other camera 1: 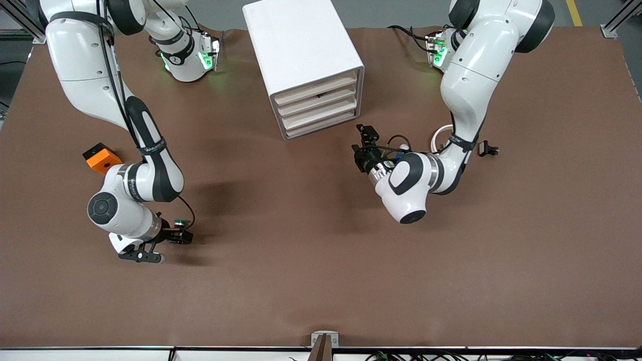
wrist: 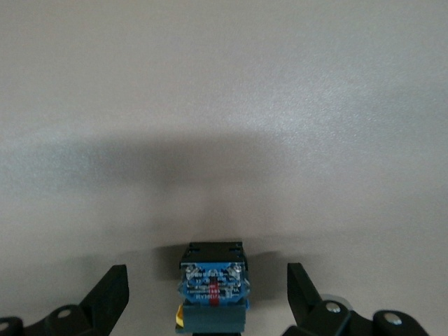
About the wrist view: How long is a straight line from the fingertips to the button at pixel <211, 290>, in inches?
about 1.1 inches

